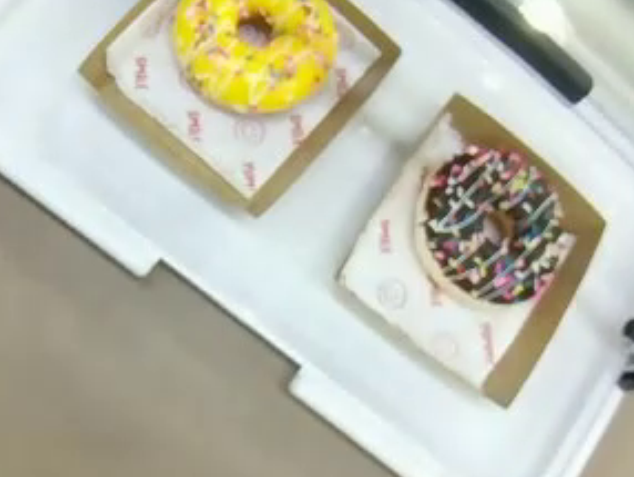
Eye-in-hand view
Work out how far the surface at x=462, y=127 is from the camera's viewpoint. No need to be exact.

49cm.

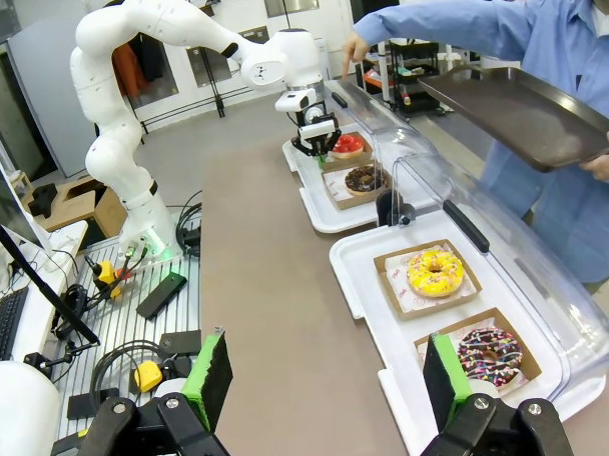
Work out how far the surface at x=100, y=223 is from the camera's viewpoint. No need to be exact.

237cm.

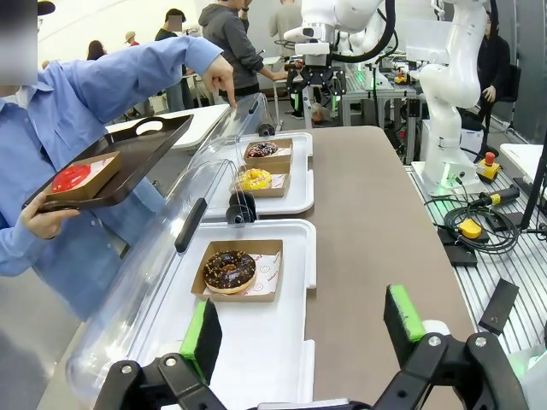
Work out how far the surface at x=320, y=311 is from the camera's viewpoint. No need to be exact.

46cm.

